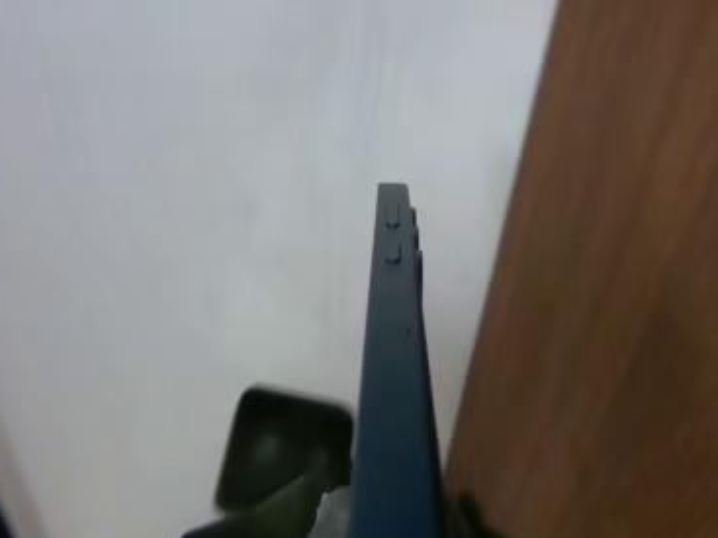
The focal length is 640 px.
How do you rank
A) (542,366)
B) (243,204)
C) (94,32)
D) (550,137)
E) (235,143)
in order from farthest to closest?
(542,366) > (550,137) > (243,204) > (235,143) > (94,32)

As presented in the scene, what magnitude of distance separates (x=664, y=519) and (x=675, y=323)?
0.433 feet

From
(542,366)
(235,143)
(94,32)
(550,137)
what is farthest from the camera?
(542,366)

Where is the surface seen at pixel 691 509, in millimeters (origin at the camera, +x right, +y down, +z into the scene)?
(201, 145, 363)

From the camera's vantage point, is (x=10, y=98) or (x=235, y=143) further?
(x=235, y=143)

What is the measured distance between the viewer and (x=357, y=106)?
0.393 meters

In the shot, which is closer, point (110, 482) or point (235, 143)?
point (235, 143)

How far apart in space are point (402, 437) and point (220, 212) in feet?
1.078

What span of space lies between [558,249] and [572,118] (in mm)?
91

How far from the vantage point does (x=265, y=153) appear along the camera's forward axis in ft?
1.267

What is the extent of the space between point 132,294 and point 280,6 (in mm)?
193

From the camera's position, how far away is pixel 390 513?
0.075 metres

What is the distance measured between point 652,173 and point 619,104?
48 mm

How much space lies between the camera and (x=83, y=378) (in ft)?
1.394

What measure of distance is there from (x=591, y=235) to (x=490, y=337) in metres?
0.164

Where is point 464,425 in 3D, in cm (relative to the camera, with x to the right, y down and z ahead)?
(10.4, 15.3, 61.1)

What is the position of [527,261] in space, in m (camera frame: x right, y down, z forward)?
(0.129, -0.006, 0.477)

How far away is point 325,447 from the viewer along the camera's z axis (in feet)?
0.754

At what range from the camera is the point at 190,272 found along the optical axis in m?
0.412

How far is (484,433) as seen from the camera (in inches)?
22.88

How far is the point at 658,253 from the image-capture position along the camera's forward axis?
35.8 cm

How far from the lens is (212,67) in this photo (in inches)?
13.51

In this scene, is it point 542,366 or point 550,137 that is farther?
point 542,366
